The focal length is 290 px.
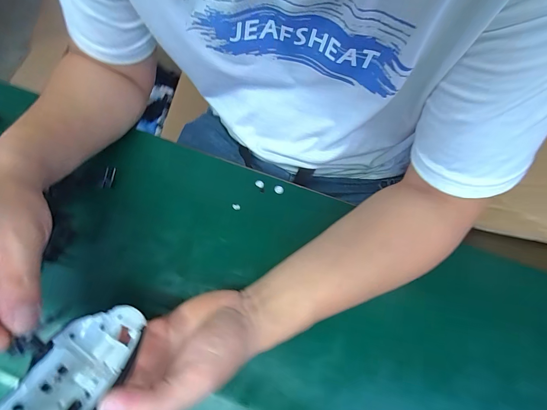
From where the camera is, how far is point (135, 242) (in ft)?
1.099

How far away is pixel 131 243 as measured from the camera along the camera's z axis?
333mm

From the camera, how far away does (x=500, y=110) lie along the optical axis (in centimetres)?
21.6

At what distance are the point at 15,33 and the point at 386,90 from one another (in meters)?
1.872

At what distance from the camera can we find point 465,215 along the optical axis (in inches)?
11.21

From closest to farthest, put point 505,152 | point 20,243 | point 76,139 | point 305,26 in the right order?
point 20,243 < point 505,152 < point 305,26 < point 76,139

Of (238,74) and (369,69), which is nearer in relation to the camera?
(369,69)

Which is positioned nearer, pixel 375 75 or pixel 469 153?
pixel 469 153

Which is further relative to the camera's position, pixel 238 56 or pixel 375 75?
pixel 238 56

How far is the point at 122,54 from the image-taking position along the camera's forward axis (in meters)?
0.345

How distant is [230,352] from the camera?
221 mm

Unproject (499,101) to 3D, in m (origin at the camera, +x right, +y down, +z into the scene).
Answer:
(0.165, -0.076, 0.213)

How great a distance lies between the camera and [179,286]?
12.66 inches

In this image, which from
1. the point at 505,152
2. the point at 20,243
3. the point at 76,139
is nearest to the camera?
the point at 20,243

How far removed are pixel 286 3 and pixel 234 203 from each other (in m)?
0.218

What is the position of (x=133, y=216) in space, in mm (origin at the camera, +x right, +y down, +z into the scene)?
(-167, 14, 348)

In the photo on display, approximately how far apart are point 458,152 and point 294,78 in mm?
189

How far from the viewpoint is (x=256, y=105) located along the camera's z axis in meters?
0.382

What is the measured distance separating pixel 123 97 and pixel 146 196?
13.0 cm

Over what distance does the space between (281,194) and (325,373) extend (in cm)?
20.5

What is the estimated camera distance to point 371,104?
0.294 m

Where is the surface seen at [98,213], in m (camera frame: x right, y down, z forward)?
(-0.212, 0.010, 0.351)

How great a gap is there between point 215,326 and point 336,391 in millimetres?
146
